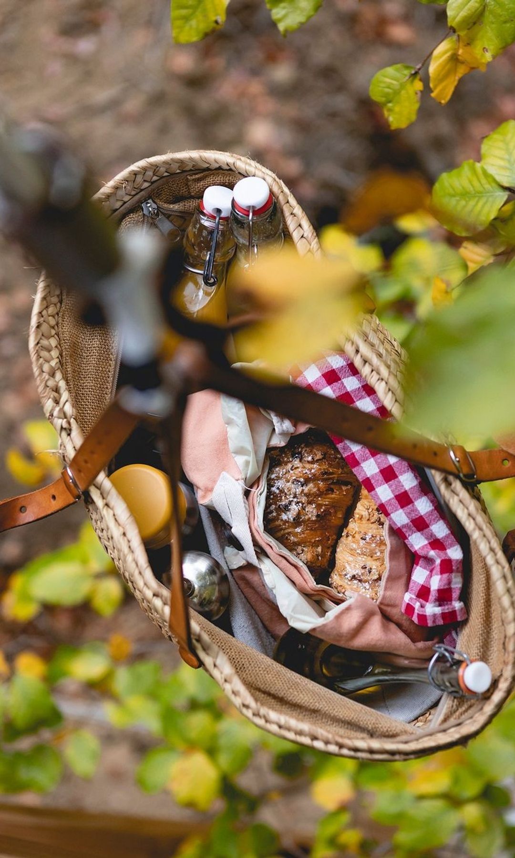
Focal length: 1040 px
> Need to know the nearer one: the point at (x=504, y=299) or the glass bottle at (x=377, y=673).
the point at (x=504, y=299)
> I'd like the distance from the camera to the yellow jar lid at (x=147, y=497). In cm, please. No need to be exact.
92 cm
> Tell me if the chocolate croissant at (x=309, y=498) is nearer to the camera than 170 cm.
yes
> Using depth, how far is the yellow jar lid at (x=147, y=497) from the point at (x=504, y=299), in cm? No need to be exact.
54 cm
